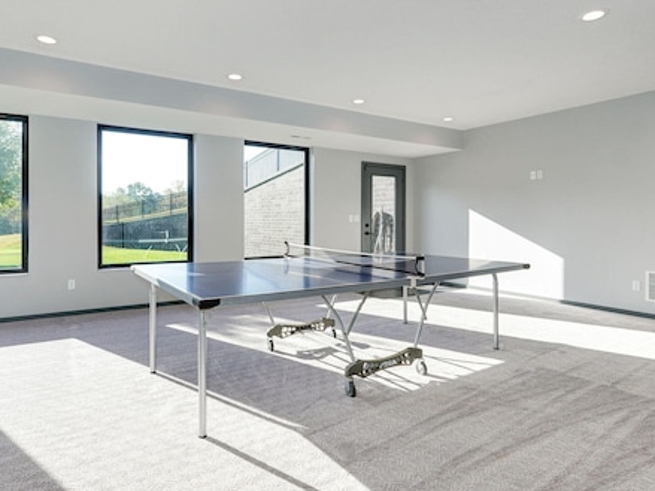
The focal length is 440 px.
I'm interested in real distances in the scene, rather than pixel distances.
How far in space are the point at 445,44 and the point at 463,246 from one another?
14.0 ft

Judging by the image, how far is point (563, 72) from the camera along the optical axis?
4.32 metres

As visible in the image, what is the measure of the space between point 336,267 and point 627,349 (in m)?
2.66

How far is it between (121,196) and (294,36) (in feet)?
10.7

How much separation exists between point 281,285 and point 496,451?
1.34m

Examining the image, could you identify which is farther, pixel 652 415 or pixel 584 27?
pixel 584 27

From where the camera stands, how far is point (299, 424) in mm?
2429

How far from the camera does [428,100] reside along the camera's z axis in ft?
17.4

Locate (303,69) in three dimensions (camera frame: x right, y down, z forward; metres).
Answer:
(-0.24, -1.70, 4.14)

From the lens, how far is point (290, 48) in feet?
11.9

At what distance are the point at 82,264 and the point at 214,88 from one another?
101 inches

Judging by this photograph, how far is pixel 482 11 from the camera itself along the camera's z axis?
2994 millimetres

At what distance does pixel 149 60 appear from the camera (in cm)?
385

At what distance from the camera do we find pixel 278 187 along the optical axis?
691 cm

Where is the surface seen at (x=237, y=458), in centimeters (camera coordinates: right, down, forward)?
(-42, 100, 208)

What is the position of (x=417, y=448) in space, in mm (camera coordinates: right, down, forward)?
(431, 984, 2184)

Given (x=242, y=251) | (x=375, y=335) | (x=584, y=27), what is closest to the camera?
(x=584, y=27)

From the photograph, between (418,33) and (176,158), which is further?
(176,158)

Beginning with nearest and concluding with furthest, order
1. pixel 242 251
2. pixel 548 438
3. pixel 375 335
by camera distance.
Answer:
pixel 548 438 < pixel 375 335 < pixel 242 251

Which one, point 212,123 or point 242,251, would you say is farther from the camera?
point 242,251

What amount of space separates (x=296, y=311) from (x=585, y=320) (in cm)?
328

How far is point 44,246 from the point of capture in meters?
4.80

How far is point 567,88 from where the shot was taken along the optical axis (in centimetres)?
489
